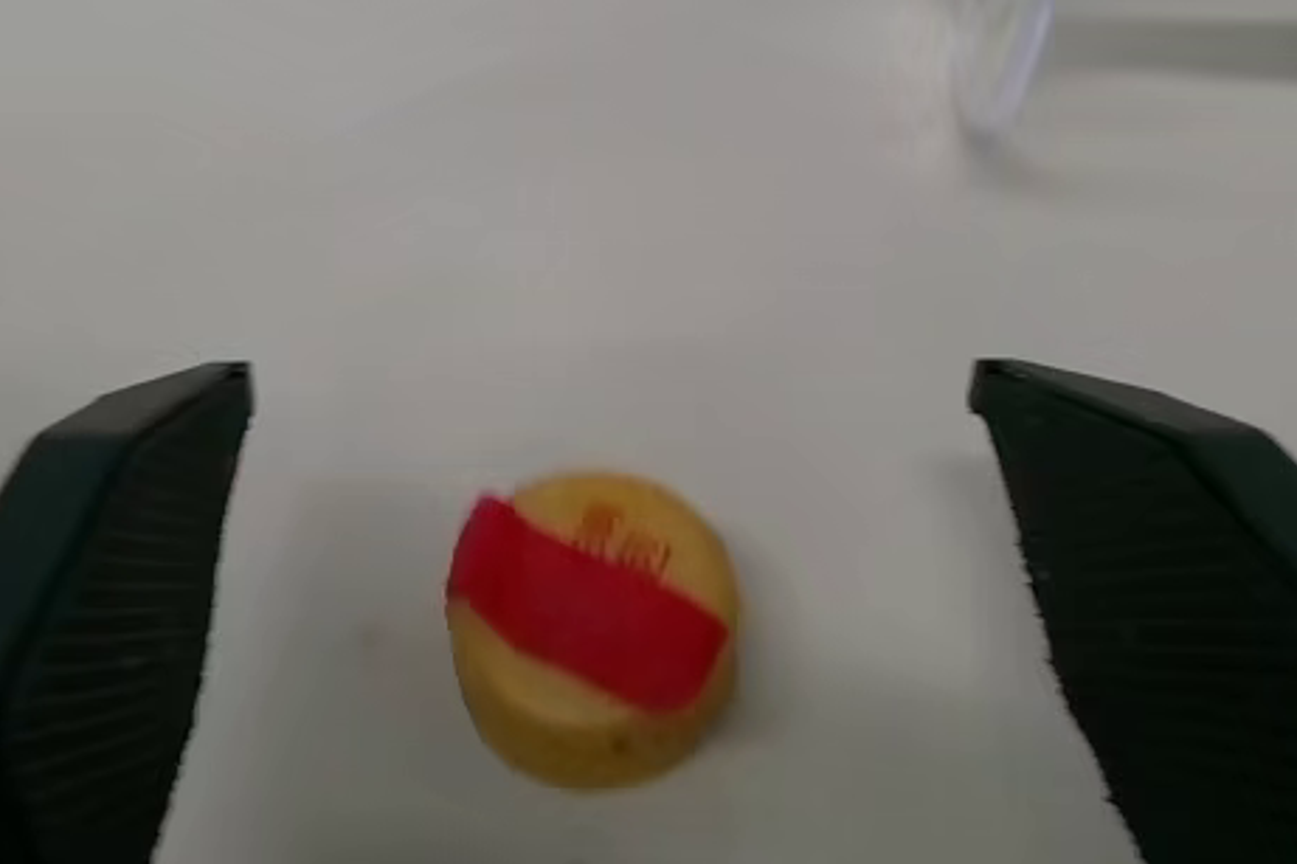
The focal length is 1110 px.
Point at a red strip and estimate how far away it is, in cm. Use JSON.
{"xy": [575, 609], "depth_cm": 10.7}
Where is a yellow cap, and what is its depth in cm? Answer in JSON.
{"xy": [550, 721], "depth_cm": 10.2}
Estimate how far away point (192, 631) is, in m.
0.084
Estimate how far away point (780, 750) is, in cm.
10.7
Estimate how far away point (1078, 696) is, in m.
0.083
